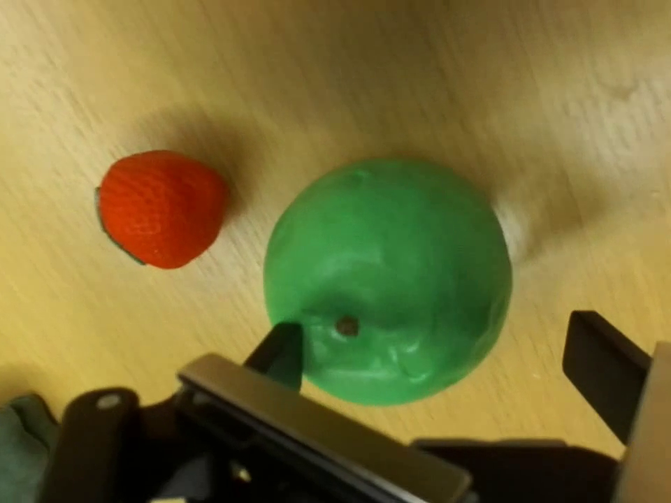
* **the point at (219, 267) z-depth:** 227mm
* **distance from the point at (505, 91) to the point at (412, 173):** 51mm
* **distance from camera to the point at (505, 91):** 175mm
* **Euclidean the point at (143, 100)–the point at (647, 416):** 192mm
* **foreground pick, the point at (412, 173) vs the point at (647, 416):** the point at (647, 416)
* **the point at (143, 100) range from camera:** 201mm
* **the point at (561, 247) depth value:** 192mm
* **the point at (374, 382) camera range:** 147mm
